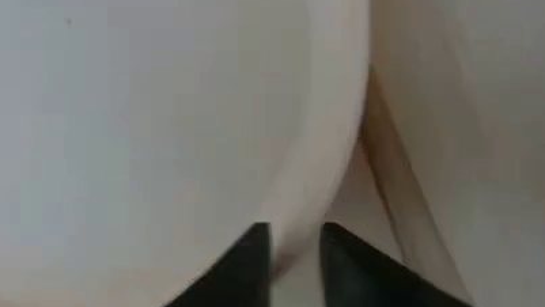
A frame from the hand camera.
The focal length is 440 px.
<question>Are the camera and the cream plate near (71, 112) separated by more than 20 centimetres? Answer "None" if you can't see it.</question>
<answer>no</answer>
